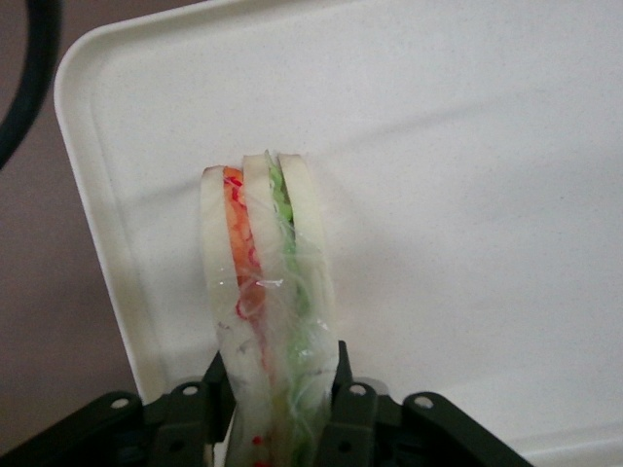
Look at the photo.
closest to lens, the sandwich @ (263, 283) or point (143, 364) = sandwich @ (263, 283)
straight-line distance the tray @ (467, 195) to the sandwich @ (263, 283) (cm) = 11.8
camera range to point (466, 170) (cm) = 18.7
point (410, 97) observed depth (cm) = 18.3
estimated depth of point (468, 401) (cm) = 20.5
